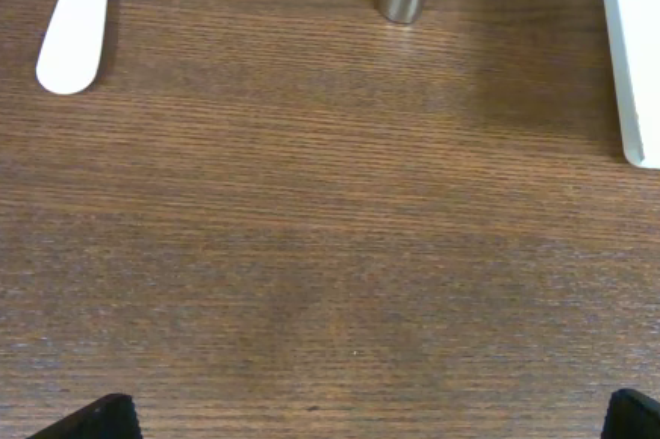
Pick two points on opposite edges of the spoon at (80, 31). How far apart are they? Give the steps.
Real size ≈ 2.2 cm
Edges: (51, 24), (102, 37)
Size in pixels = √((102 − 51)² + (37 − 24)²) = 53 px
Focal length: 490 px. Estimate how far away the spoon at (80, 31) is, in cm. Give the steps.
Depth = focal length × real size ÷ size in pixels = 490 × 2.2 ÷ 53 = 20.3 cm
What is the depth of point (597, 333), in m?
0.181
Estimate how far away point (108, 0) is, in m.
0.204
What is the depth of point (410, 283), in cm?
18.1
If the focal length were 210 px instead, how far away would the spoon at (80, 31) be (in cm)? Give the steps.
Depth = focal length × real size ÷ size in pixels = 210 × 2.2 ÷ 53 = 8.7 cm
